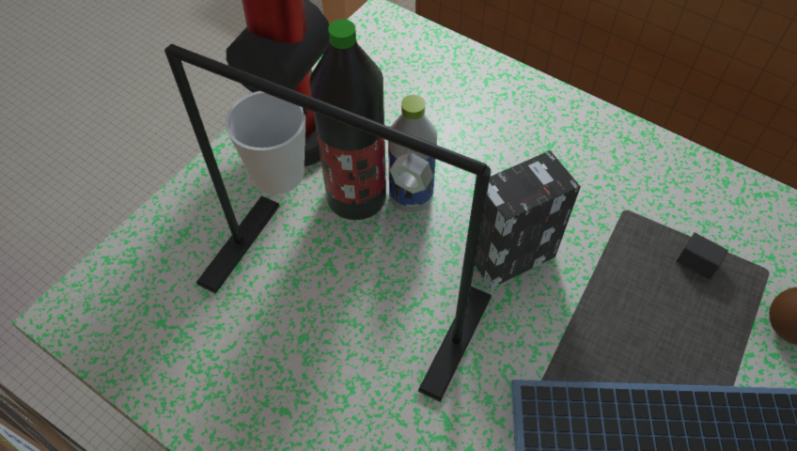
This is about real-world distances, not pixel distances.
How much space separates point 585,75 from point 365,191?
1.947ft

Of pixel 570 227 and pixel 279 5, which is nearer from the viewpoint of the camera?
pixel 279 5

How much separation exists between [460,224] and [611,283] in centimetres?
22.1

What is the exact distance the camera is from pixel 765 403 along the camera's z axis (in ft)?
2.750

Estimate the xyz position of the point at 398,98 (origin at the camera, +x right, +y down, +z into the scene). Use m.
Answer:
(-0.001, -0.206, 1.137)

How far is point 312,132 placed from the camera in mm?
1050

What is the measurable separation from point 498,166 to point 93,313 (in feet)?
1.981

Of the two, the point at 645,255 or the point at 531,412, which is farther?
the point at 645,255

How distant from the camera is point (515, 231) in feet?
2.763

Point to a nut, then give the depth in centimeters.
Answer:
[412,173], 62.4 centimeters

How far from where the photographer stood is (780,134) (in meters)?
1.166

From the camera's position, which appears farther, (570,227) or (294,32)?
(570,227)

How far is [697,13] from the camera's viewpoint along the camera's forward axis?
1101 millimetres

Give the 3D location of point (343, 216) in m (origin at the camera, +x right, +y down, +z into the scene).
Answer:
(-0.079, -0.013, 1.004)

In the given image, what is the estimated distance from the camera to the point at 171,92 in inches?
79.79

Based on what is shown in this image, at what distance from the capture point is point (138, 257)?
971mm

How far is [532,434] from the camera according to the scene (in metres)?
0.818

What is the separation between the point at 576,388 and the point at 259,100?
502mm

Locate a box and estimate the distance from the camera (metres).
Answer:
(524, 217), 0.825 metres
